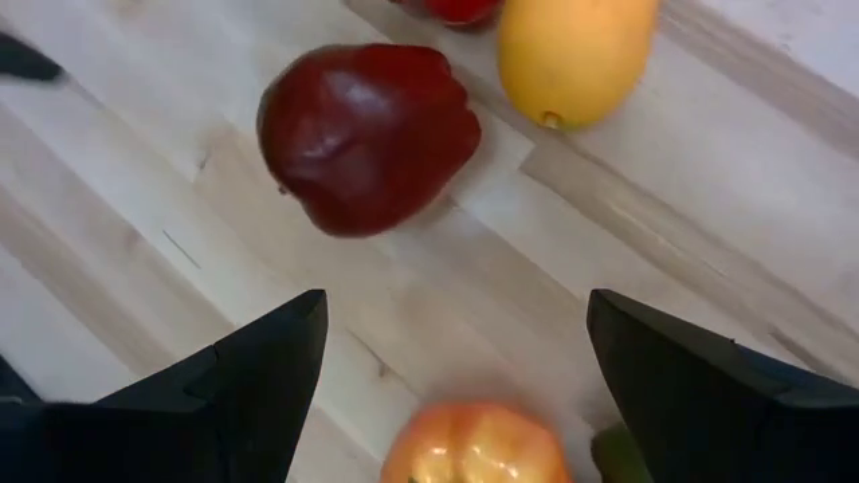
Which way should a wrist camera swing, right or left, to re-center its view from the red pepper located at (368, 126) to the yellow fruit located at (573, 42)?
=> Right.
To stack the red pepper located at (368, 126) on top of the yellow fruit located at (573, 42), which way across the picture must the red pepper located at (368, 126) be moved, right or left?
=> Right.
Calling sorted(objects, key=lambda o: o.y) on pixel coordinates with y pointing down, which is last, the red pepper located at (368, 126) or the yellow fruit located at (573, 42)?
=> The red pepper.
In a top-to-bottom list of what's in the photo, would the red pepper located at (368, 126) be placed after the yellow fruit located at (573, 42)?
=> Yes.
